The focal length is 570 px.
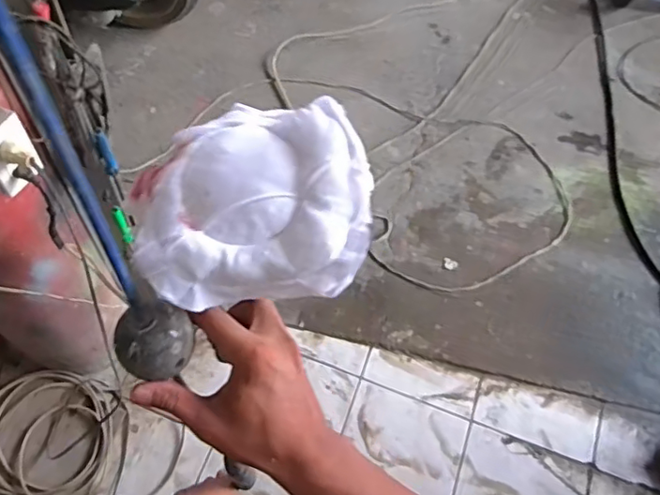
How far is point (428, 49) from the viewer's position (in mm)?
2375

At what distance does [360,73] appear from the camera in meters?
2.260

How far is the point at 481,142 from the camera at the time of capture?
7.038 feet

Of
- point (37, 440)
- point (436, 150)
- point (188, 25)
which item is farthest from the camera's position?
point (188, 25)

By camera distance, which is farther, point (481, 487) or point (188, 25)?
point (188, 25)

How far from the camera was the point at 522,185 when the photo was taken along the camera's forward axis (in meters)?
2.053

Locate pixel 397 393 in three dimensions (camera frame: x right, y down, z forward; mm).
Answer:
(180, 410, 1635)

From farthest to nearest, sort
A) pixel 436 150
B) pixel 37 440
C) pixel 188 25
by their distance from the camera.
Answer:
pixel 188 25 → pixel 436 150 → pixel 37 440

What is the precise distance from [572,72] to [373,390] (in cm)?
149.2

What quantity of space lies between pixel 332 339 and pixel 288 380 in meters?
1.308

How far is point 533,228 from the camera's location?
1.957 m

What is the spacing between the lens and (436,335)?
174.1 centimetres

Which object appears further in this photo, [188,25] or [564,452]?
[188,25]

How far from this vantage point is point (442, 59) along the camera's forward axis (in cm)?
235.1

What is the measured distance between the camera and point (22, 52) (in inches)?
28.82

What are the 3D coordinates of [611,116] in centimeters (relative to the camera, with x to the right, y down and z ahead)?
(97.2, -45.8, 222.0)

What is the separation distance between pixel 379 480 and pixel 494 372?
139.4 cm

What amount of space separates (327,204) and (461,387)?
1427 mm

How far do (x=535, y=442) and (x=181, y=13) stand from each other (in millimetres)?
2002

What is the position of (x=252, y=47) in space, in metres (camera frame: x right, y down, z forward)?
(-0.319, -0.797, 2.282)

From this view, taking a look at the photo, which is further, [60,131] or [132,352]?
[60,131]

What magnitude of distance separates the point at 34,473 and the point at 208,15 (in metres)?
1.864

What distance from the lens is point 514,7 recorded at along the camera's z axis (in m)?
2.542
